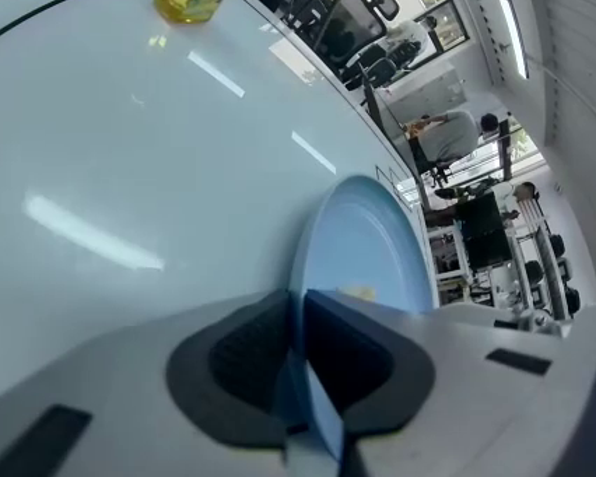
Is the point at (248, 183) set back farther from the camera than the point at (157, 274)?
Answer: yes
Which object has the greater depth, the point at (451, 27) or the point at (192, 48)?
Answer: That's the point at (451, 27).
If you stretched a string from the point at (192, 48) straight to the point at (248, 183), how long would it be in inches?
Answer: approx 4.9 inches
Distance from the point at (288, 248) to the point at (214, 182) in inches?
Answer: I'd say 2.7 inches.
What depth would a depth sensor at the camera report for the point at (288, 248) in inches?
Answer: It's about 6.0 inches away.
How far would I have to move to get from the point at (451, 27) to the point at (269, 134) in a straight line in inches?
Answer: Best guess: 209.3 inches.
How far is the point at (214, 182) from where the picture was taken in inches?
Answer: Close to 4.7 inches.
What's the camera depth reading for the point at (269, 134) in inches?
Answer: The depth is 6.3 inches.
